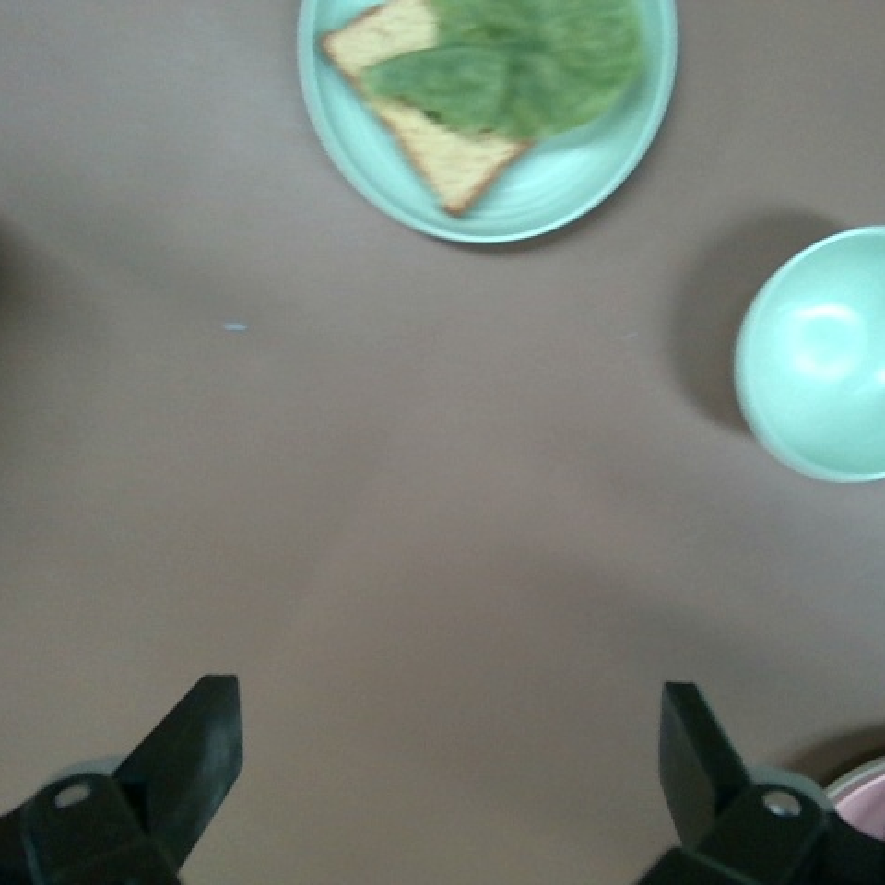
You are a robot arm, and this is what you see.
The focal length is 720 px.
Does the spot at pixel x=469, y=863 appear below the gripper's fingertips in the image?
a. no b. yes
b.

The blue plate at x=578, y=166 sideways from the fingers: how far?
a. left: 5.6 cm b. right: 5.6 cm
b.

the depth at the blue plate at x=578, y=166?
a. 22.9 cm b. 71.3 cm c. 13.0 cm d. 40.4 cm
d.

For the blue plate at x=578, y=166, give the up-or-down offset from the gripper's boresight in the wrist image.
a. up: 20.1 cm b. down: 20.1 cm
a.

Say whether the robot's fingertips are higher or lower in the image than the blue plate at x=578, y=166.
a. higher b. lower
b.

